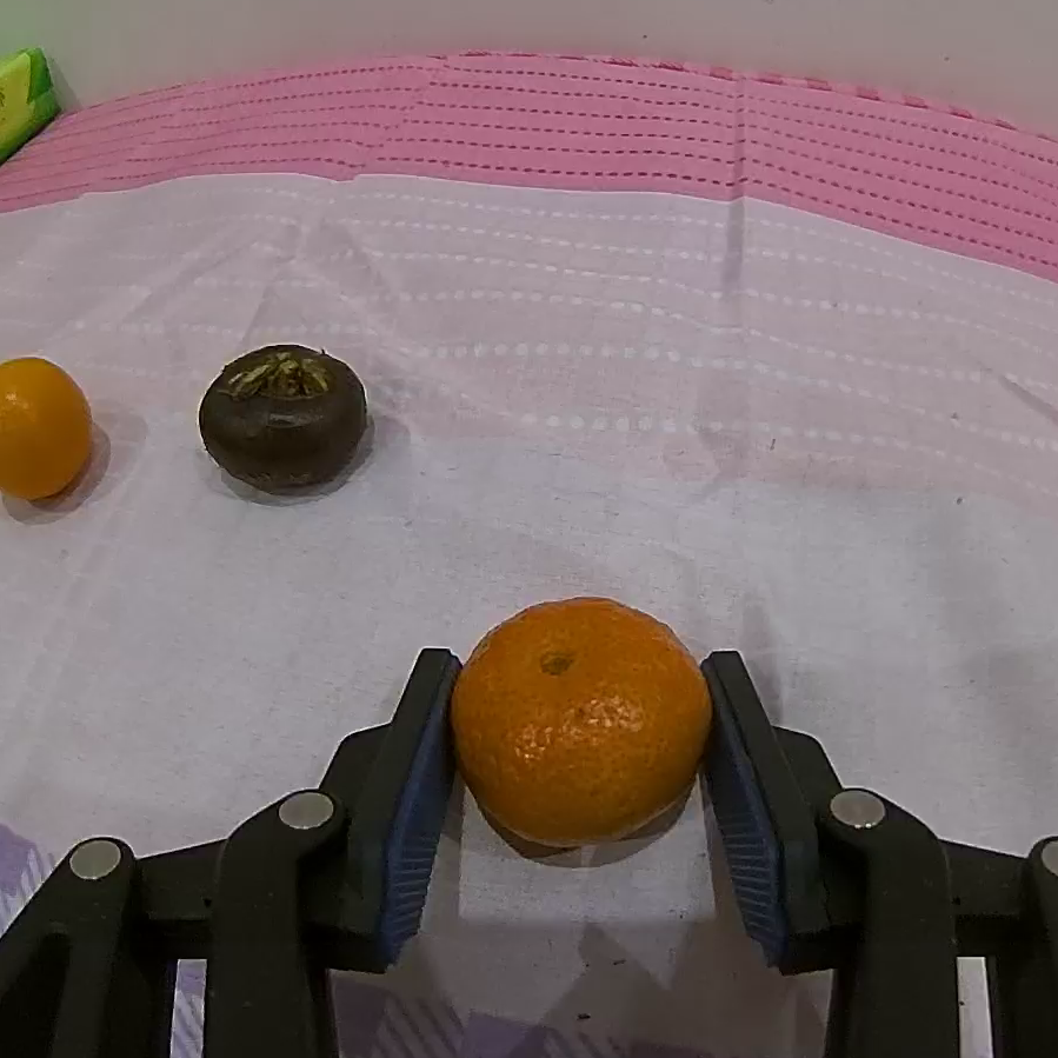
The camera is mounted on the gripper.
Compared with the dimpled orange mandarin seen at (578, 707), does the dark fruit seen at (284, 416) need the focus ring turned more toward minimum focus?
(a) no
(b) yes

a

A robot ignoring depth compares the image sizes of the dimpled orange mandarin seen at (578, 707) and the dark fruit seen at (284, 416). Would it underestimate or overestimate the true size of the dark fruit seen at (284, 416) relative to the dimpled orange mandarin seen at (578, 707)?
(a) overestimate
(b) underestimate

b

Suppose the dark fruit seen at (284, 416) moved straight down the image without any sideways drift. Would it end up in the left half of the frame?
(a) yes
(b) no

a

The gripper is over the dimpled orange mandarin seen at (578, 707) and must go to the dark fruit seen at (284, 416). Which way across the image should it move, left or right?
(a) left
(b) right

a

